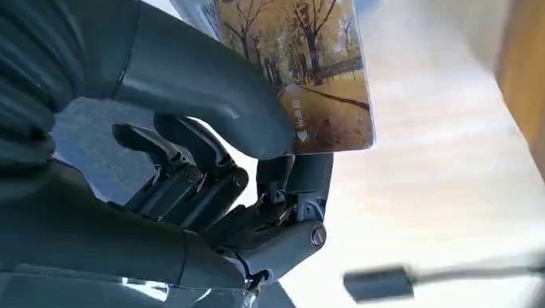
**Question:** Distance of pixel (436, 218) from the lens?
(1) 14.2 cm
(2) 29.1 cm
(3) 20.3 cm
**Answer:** (2) 29.1 cm

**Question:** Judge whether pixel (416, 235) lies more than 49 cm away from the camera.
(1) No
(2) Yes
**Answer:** (1) No

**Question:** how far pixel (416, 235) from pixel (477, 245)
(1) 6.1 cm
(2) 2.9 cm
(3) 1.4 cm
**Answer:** (1) 6.1 cm

